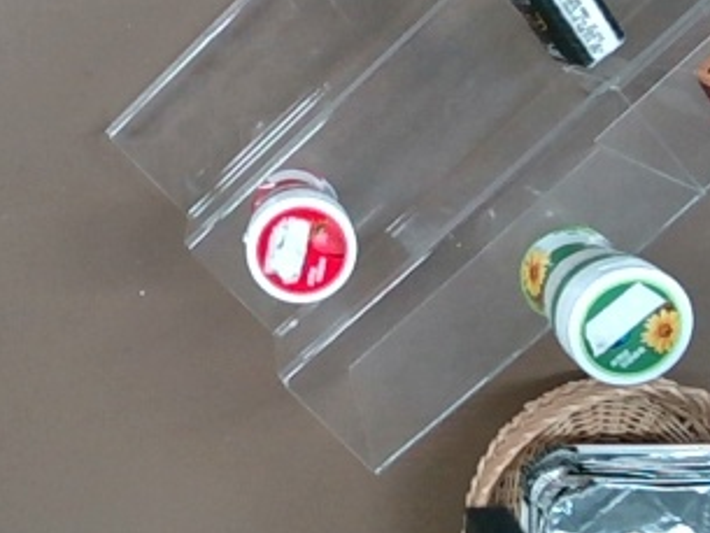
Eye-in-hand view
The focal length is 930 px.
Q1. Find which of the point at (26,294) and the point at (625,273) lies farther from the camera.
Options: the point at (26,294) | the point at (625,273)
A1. the point at (26,294)

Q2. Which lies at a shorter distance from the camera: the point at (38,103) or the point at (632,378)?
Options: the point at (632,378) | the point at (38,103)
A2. the point at (632,378)

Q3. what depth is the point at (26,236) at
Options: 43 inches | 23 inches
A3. 23 inches

